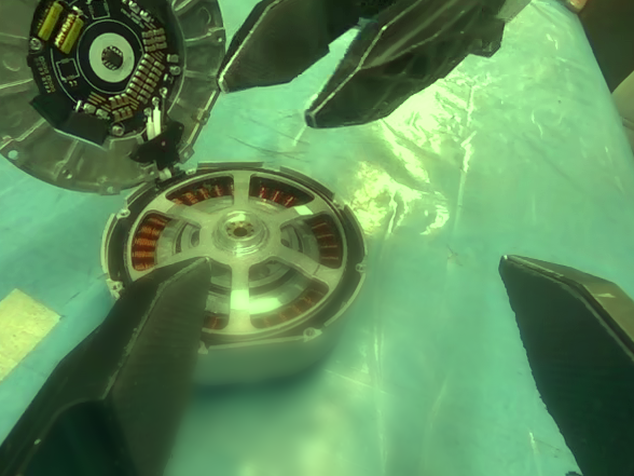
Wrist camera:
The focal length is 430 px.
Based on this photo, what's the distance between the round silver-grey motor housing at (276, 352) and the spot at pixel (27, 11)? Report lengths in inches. 4.7 inches
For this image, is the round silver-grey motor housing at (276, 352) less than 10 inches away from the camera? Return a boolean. true
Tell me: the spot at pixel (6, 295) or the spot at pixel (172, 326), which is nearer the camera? the spot at pixel (172, 326)
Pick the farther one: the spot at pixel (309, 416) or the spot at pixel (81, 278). the spot at pixel (81, 278)
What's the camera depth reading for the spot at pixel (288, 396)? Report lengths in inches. 6.0 inches
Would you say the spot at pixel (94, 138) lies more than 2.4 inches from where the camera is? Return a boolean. true
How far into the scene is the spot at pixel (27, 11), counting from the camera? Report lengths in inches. 4.5 inches
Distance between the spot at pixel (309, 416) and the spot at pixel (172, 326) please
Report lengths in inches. 3.3 inches
